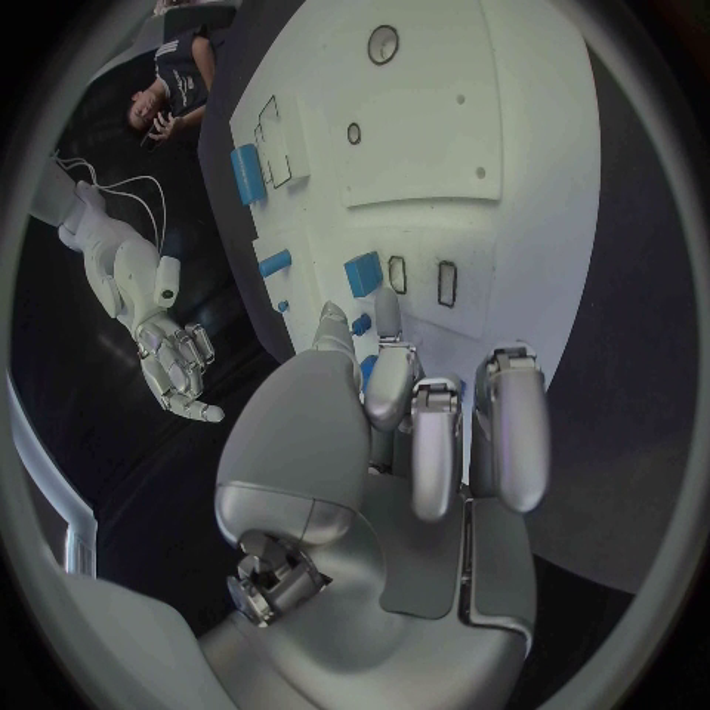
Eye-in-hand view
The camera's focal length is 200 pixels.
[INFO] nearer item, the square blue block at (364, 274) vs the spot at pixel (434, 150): The spot at pixel (434, 150)
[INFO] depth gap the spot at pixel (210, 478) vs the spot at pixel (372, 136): 50.3 cm
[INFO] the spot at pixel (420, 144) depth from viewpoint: 8.2 cm
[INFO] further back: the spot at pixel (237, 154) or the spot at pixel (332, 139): The spot at pixel (237, 154)
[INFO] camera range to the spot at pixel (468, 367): 13.9 cm
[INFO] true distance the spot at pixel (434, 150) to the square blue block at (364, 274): 7.7 cm
